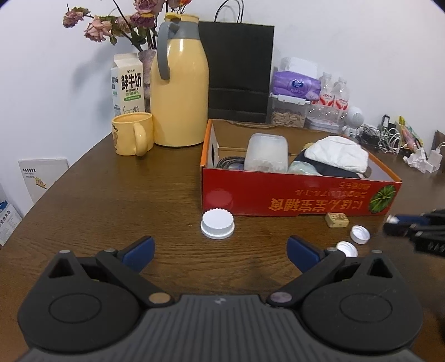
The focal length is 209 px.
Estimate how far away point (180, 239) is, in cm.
23.6
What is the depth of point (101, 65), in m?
0.558
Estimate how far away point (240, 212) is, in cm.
26.9
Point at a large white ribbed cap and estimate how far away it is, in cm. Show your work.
Pixel: (217, 223)
Edge pixels: (200, 224), (234, 224)
Apparent span = 234 - 200 = 34 px
True span ≈ 4.0 cm
Depth = focal length × true span / apparent span = 209 × 4.0 / 34 = 24.6 cm
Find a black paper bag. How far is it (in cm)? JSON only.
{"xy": [238, 69], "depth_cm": 50.4}
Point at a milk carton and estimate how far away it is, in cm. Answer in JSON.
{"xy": [128, 86], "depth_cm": 45.7}
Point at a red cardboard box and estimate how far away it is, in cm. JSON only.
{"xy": [300, 195], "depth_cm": 25.3}
